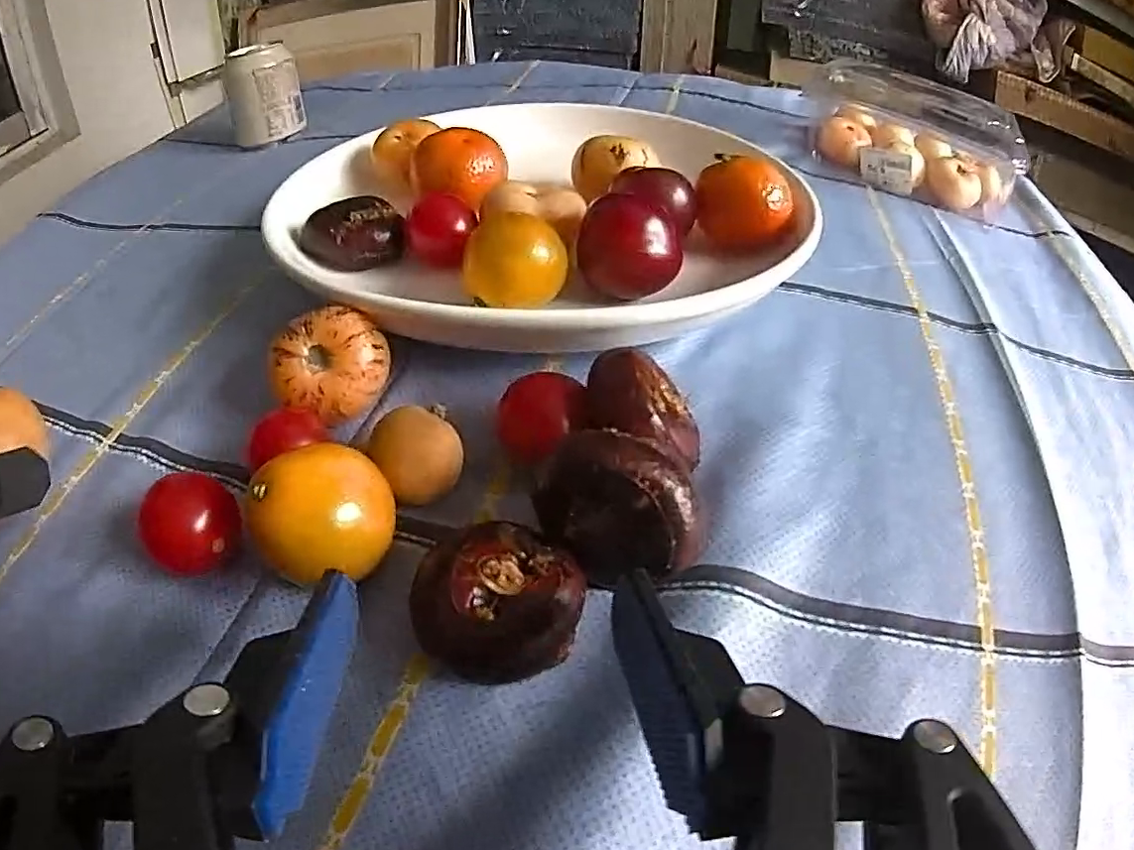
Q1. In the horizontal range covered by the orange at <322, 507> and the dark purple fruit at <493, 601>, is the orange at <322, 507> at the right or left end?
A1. left

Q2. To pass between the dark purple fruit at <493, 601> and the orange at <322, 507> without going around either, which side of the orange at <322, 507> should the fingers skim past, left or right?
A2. right

